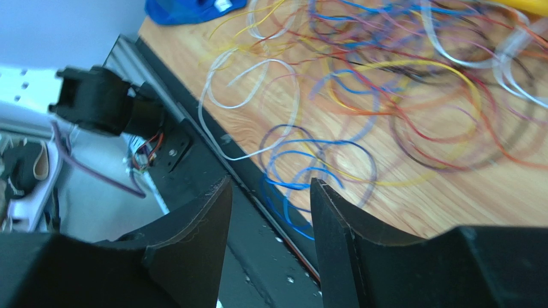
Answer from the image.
What's the distance to point 401,126 from the camera position?
~26.6 cm
If you stretched a string from point 200,285 straight to point 492,140, how long would it be?
~25.3 cm
For this image, determine the depth of point 198,111.
~44.2 cm
Quick one: point 517,143 nearer the lens than point 200,285? True or false?
false
i need the depth for point 242,259
~33.9 cm
